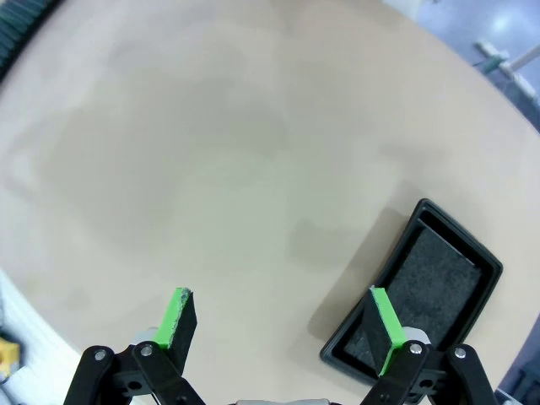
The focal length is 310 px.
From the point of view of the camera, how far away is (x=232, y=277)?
0.30m

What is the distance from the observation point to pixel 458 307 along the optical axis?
284 mm

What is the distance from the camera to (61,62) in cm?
31.7

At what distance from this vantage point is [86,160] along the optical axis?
0.31 metres

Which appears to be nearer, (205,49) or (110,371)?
(110,371)

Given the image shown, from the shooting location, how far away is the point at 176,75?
315mm

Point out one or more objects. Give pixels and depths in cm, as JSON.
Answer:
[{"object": "shallow black tray", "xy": [421, 283], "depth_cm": 28.7}]

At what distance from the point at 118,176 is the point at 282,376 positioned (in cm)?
28.4

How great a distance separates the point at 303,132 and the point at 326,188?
63 mm

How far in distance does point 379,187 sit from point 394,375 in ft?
0.80

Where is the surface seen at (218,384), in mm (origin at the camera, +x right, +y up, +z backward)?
(-59, -195, -294)

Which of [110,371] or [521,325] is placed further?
[521,325]

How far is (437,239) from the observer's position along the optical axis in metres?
0.29

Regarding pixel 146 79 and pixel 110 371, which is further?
pixel 146 79

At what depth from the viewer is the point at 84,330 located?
29.9 centimetres

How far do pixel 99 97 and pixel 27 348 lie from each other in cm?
36.3

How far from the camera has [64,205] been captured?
0.31 metres

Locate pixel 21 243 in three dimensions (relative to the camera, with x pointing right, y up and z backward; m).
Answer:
(-0.333, -0.047, -0.304)
